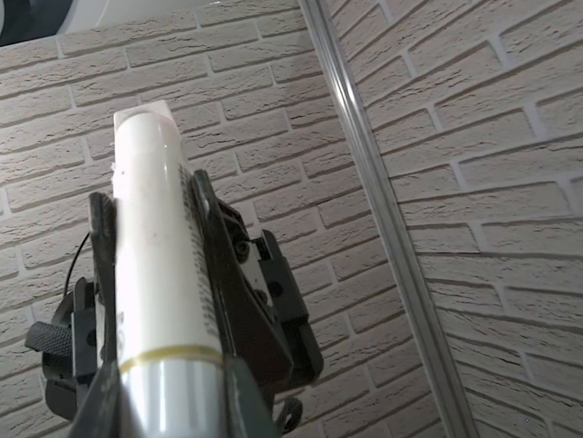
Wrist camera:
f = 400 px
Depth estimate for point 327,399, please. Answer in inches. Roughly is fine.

33

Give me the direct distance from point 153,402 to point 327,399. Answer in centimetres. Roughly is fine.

80

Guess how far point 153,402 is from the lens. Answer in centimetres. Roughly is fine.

8

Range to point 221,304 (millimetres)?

131

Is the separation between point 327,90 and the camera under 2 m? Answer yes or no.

yes

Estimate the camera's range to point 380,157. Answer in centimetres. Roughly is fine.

90

